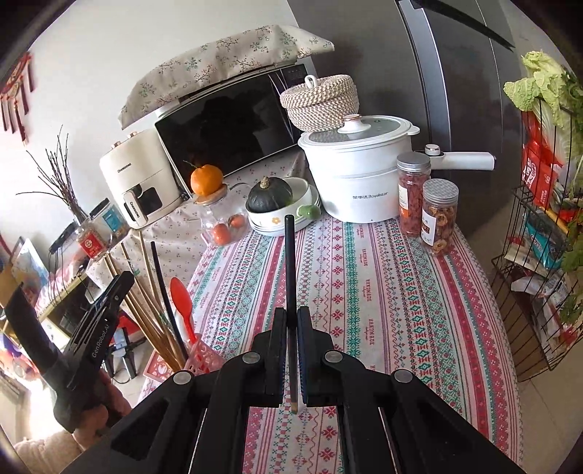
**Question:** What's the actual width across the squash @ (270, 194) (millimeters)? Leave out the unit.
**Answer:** 95

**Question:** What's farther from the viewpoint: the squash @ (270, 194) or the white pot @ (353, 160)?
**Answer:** squash

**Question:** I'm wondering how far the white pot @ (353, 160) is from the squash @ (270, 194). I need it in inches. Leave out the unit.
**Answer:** 7.4

